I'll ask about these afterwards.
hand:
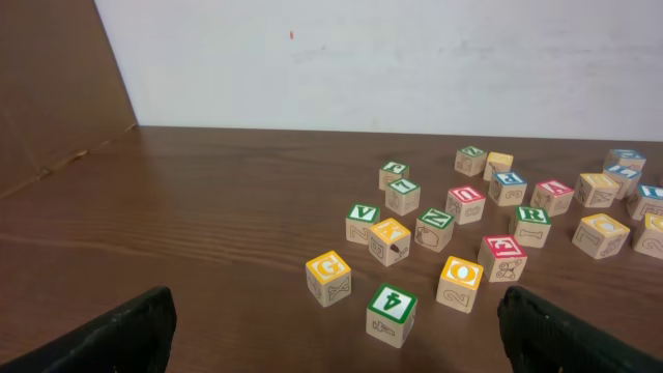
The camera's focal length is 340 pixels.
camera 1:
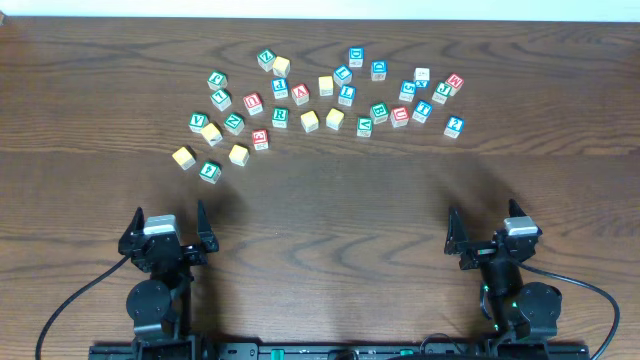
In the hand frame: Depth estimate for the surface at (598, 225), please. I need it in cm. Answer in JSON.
{"answer_cm": 32.4}

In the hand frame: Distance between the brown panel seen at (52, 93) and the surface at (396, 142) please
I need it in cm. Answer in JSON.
{"answer_cm": 55.9}

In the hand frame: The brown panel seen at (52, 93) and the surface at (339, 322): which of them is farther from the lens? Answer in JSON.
{"answer": "brown panel seen at (52, 93)"}

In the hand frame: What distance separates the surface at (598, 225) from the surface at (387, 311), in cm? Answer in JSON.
{"answer_cm": 23.5}

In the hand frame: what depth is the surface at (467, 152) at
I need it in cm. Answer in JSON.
{"answer_cm": 46.6}

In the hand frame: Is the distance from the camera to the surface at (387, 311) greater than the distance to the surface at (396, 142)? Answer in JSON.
{"answer": false}

